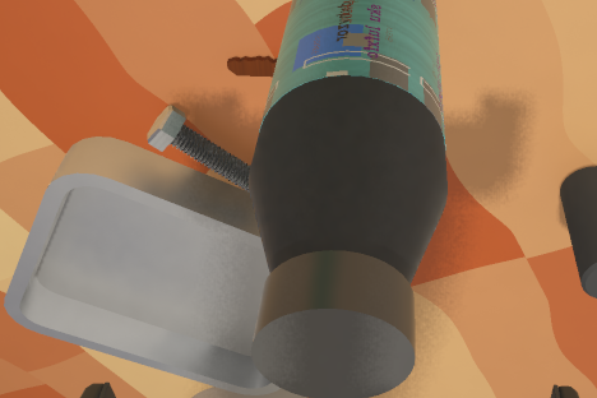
Measured from the fingertips, the tray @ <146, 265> is 22.4 centimetres away.
Comparing distances from the fingertips to the bolt and to the bottle @ <350, 167>, the shorter one belongs to the bottle.
The fingertips would draw level with the spot at <579, 132> after a forward move of 14.8 centimetres.
Compared with the jaws, the spot at <579, 132> is off to the right.
